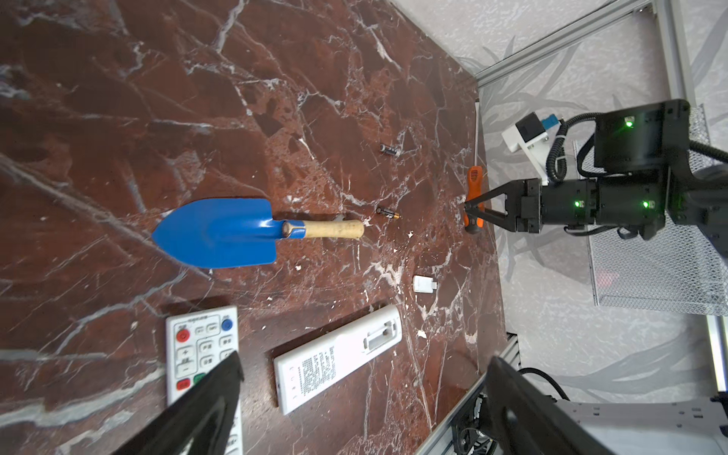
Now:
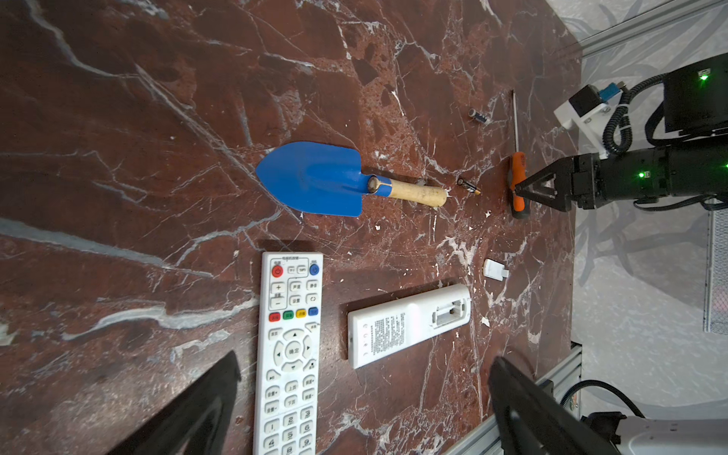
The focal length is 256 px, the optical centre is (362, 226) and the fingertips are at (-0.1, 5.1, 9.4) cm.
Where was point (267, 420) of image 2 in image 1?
out of view
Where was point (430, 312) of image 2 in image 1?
[361, 339]
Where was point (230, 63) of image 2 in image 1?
[113, 134]
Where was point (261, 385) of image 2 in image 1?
out of view
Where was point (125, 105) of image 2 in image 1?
out of view
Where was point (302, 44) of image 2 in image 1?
[196, 107]
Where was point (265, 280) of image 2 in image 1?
[170, 347]
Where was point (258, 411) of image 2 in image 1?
out of view
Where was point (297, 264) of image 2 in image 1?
[207, 323]
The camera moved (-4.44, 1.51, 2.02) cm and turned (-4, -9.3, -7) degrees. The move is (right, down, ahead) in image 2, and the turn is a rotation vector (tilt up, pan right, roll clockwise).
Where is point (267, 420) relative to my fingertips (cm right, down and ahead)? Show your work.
Match in image 1: out of view, so can't triangulate
Estimated depth ≈ 19.5 cm
Right of the camera ≈ -7.3 cm
Down from the camera ≈ 13.8 cm
Offset = (right, down, depth) - fingertips = (-7.3, 13.8, 19.5) - (-0.1, 5.1, 9.4) = (-7.2, 8.7, 10.1) cm
Between the fingers? no
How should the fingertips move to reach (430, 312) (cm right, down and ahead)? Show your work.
Match in image 1: (361, 339)
Lens distortion: small
With the camera's turn undone = (361, 339) rotated by (4, 9.3, 7) degrees = (390, 321)
Parallax in x = 390 - 430 = -40 px
Pixels from centre = 390 - 362 = 28 px
Depth = (focal length · move right - pixels from centre · move ahead) / parallax = (256 · (-4.44) - 28 · 2.02) / (-40) = (-1136.64 - 56.56) / (-40) = -1193.2 / (-40) = 29.8 cm
Right of the camera ≈ 7.9 cm
Down from the camera ≈ 9.3 cm
Offset = (right, down, depth) - fingertips = (7.9, 9.3, 29.8) - (-0.1, 5.1, 9.4) = (8.0, 4.2, 20.4) cm
Between the fingers? no
